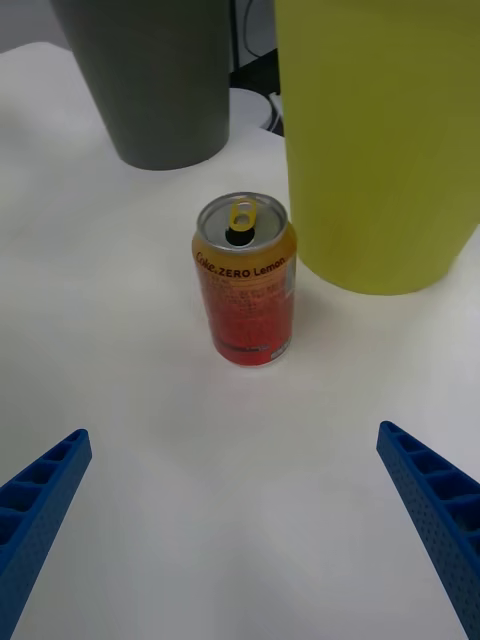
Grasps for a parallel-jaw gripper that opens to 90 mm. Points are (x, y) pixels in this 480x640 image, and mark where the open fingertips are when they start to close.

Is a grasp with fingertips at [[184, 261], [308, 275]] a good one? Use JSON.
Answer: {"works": true}

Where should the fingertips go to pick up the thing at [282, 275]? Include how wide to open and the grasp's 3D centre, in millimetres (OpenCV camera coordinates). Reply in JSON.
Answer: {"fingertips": [[178, 266], [312, 254]], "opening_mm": 86, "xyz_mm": [6, -40, 251]}

